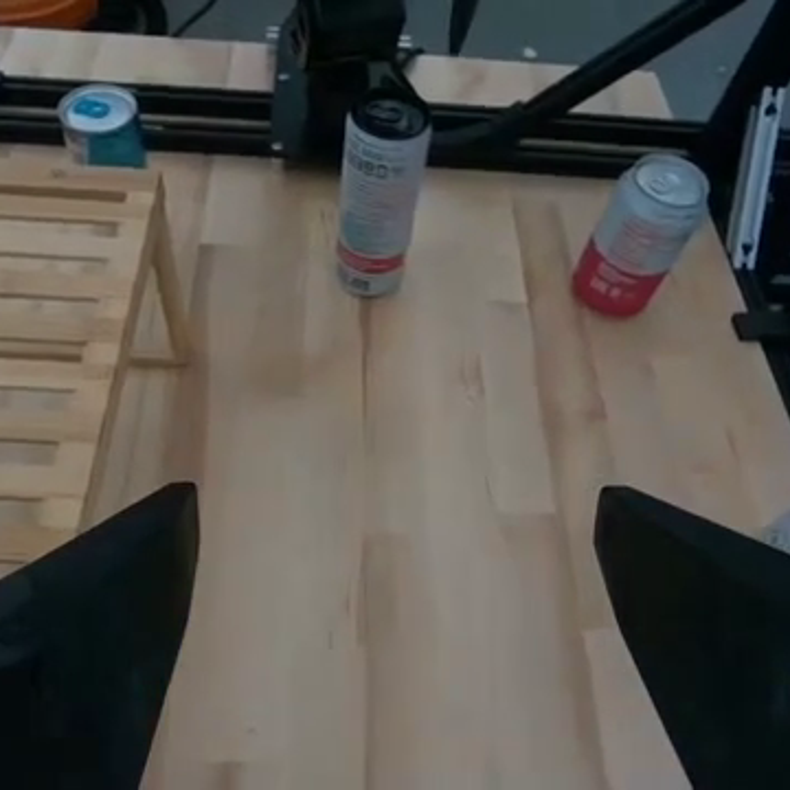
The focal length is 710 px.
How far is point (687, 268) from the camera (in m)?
0.63
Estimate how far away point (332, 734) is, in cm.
40.1
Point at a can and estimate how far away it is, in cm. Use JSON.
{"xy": [655, 216], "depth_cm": 49.6}
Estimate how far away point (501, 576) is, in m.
0.46
